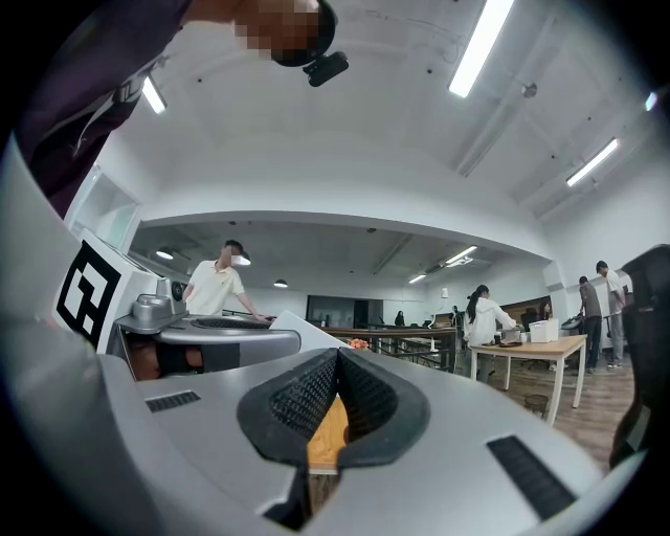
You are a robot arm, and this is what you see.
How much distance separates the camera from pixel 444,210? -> 1.83 m
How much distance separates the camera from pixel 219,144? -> 2.03 m
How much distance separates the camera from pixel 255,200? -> 1.73 m
